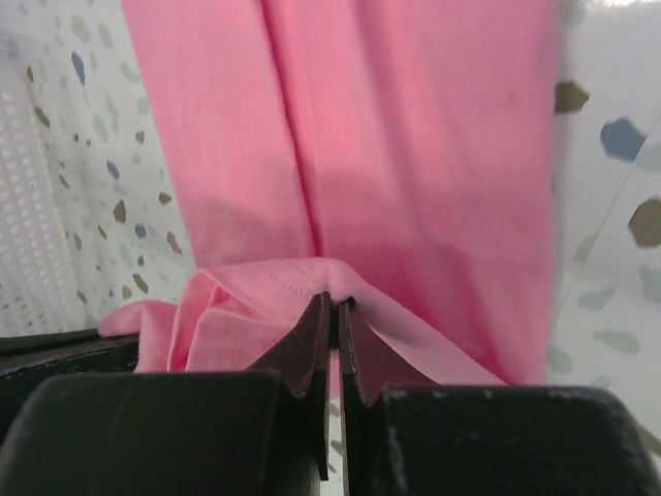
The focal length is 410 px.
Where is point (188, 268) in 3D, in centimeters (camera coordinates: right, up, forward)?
(-11.6, -1.1, 31.3)

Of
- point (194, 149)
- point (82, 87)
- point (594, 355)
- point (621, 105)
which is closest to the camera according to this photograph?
point (621, 105)

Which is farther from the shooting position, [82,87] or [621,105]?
[82,87]

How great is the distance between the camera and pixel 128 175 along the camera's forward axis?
306mm

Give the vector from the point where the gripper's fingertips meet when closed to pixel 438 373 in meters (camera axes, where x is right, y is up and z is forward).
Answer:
(0.046, -0.035, 0.031)

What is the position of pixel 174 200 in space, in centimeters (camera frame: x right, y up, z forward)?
(-11.8, 3.8, 28.9)

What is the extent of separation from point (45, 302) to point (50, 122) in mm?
234

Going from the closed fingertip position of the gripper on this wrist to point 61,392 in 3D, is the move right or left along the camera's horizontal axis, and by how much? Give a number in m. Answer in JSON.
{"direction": "left", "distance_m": 0.021}

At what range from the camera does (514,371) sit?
188 millimetres

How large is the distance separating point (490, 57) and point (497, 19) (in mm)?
12

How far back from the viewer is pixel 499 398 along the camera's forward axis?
32 mm

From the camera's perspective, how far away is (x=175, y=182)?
0.28 meters

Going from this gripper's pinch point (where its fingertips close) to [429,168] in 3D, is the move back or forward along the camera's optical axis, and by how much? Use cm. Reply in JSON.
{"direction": "forward", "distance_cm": 2.7}

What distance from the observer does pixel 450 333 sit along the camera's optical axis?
199mm

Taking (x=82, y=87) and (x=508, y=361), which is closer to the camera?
(x=508, y=361)

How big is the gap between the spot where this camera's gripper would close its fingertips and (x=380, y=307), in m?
0.02

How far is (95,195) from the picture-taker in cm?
34.3

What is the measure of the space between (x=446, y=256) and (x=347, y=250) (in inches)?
2.04

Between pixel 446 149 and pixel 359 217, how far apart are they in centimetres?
5.3

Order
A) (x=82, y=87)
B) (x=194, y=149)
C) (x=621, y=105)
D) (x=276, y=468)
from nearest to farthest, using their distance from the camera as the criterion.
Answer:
1. (x=276, y=468)
2. (x=621, y=105)
3. (x=194, y=149)
4. (x=82, y=87)

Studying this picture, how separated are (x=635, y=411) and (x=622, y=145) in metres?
0.12

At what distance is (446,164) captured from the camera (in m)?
0.17

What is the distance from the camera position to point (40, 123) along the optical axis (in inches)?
13.53

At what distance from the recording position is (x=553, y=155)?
151 mm

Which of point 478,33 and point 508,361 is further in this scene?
point 508,361

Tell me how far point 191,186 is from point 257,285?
0.399 feet

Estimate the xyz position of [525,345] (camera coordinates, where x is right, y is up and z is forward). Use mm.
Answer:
(84, -41, 182)
